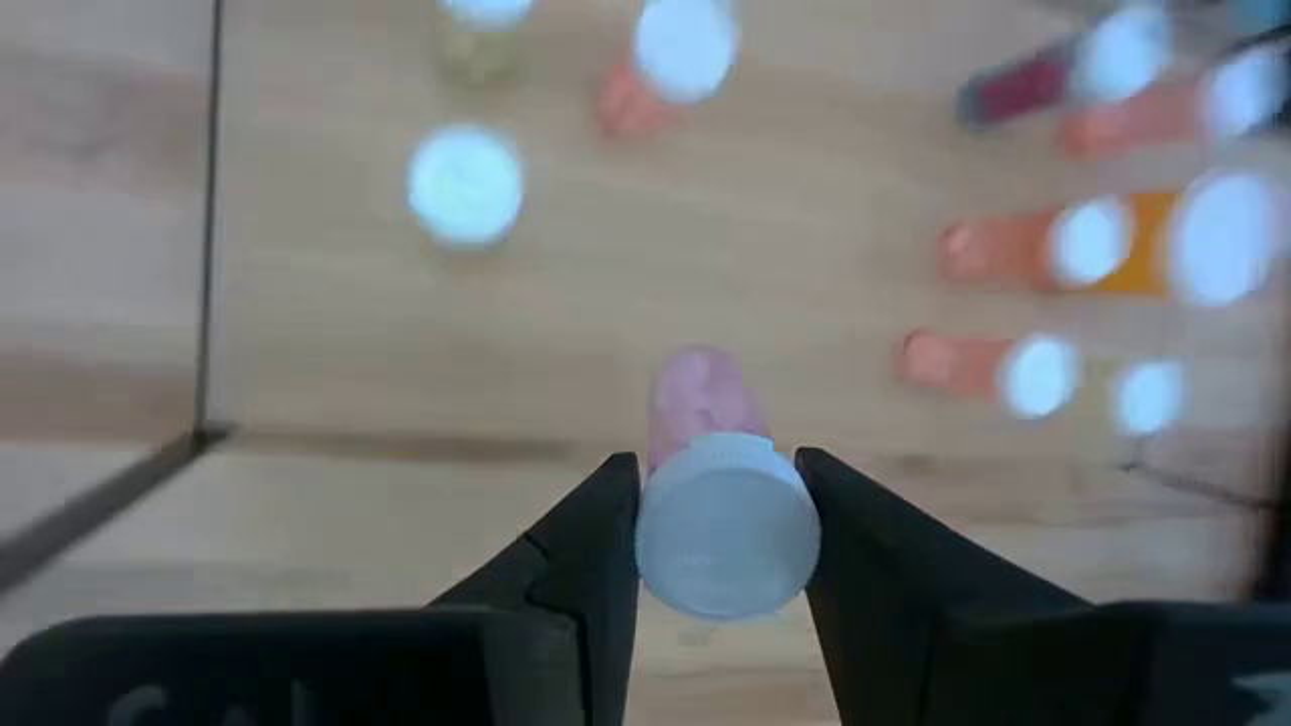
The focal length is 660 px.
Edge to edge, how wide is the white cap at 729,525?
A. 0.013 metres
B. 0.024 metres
B

